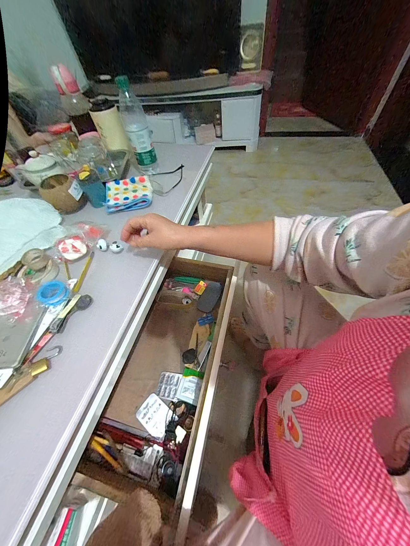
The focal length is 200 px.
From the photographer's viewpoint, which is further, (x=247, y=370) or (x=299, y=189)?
(x=299, y=189)

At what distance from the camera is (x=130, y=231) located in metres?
0.363

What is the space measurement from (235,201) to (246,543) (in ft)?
4.603

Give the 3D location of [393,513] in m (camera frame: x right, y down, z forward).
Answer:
(0.114, 0.145, 0.119)

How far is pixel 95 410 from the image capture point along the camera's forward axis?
0.425 meters

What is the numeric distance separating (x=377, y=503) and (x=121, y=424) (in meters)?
0.440

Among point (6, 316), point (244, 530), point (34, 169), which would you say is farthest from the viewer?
point (34, 169)

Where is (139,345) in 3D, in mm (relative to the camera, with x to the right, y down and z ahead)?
(-170, 186, 509)

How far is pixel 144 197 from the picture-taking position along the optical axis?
0.526 meters

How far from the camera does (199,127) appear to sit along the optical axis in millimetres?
2021

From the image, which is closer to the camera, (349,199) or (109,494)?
(109,494)

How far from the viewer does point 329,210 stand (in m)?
1.411

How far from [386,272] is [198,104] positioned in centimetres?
238.1

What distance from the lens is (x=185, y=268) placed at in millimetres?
615

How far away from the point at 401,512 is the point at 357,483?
0.083ft

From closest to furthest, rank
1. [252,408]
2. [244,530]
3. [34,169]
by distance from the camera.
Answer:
1. [244,530]
2. [34,169]
3. [252,408]

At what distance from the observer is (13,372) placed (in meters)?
0.289

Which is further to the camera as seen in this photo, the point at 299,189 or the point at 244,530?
the point at 299,189

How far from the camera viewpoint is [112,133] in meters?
0.646

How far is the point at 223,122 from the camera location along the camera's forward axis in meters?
1.935

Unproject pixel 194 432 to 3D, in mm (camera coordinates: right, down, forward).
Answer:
(-19, 283, 349)

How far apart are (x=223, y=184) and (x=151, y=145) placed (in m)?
1.069

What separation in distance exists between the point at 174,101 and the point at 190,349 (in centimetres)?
222.2
